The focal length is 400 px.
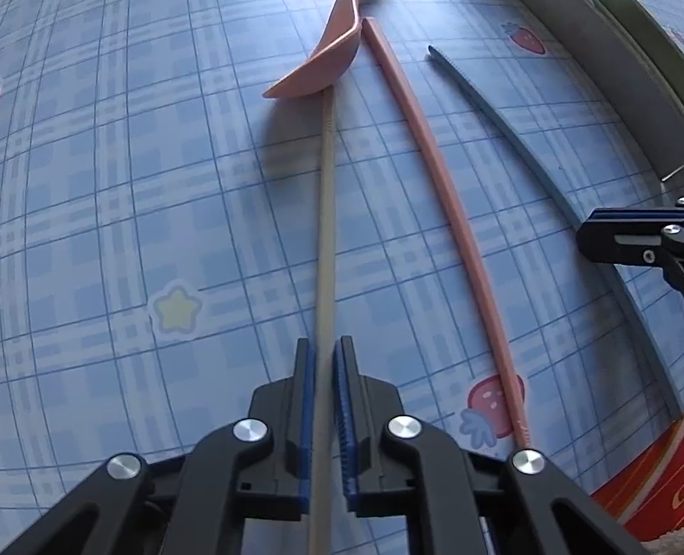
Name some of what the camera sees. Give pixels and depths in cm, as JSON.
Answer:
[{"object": "pink chopstick", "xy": [451, 207], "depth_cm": 15.3}, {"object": "pink spoon", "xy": [321, 51], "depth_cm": 14.1}, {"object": "beige chopstick", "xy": [326, 240], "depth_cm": 14.5}]

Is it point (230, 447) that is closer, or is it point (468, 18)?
point (230, 447)

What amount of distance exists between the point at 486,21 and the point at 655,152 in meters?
0.131

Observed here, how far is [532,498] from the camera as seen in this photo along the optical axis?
0.059 m

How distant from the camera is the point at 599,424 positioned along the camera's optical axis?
0.139 meters

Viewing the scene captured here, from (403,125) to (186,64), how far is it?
0.347 ft

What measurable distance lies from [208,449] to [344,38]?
0.498 feet

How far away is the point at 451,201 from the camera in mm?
153

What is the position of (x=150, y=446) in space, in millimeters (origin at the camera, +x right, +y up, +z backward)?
(-64, -58, -117)

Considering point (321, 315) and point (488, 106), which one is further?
point (488, 106)

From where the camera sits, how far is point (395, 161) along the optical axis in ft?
0.520

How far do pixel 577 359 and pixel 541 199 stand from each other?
0.236ft

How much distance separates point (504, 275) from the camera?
0.151m

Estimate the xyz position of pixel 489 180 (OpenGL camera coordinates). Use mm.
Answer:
(64, 41, -162)

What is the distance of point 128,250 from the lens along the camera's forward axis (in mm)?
134

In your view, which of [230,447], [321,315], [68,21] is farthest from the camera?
[68,21]

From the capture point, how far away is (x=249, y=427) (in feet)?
0.259

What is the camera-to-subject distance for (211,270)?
136mm
